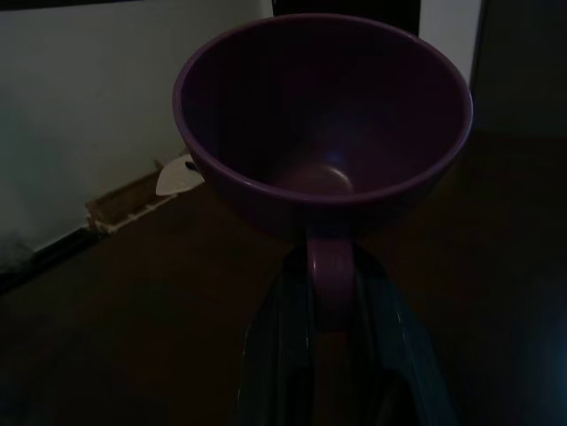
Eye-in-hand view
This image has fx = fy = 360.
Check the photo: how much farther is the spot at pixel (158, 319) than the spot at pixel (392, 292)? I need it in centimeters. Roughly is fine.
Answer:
Around 19 centimeters
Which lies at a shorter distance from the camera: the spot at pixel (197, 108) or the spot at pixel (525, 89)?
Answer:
The spot at pixel (197, 108)
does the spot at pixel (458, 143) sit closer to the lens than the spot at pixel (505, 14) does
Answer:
Yes
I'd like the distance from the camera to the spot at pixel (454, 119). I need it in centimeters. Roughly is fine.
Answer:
Around 11 centimeters
